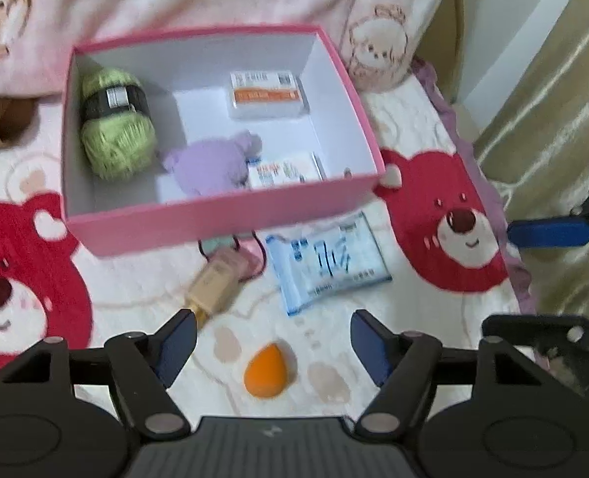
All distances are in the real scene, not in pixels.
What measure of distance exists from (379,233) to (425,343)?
1.119ft

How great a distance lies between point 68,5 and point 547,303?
0.984 meters

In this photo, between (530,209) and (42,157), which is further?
(530,209)

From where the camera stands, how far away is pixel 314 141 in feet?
1.493

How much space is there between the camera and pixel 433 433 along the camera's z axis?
0.181 ft

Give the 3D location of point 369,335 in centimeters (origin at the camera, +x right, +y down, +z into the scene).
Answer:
(2.7, 3.5, 12.8)

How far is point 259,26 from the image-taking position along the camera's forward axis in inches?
14.10

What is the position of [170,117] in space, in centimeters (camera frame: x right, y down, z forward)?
(-14.9, -14.8, 41.3)

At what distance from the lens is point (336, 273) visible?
0.387m

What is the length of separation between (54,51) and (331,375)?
1.498 feet

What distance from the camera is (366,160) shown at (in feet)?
1.168

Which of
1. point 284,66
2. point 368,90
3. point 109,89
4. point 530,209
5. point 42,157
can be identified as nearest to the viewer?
point 109,89

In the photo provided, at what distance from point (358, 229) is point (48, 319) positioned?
34.9cm

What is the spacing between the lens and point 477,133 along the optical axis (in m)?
0.952

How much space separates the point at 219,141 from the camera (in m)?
0.381

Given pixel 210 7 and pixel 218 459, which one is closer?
pixel 218 459

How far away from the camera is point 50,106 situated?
37.6 cm
